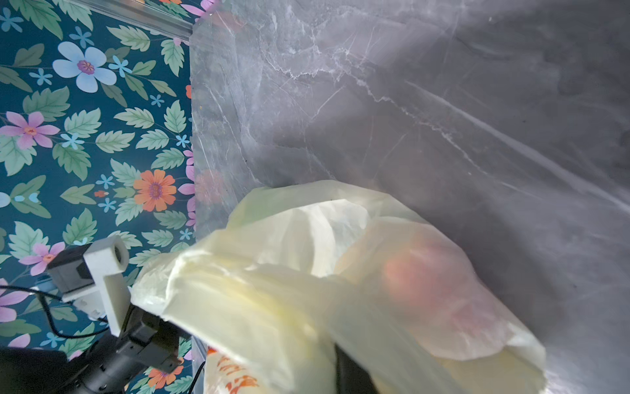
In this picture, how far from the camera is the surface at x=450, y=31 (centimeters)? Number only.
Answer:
14.9
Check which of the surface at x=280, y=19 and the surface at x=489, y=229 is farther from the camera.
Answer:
surface at x=280, y=19
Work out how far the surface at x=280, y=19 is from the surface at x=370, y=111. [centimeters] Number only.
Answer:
18.5
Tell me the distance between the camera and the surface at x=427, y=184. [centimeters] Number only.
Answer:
16.7
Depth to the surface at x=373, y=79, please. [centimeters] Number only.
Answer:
19.2
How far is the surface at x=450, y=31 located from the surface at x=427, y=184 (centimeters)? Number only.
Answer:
9.8
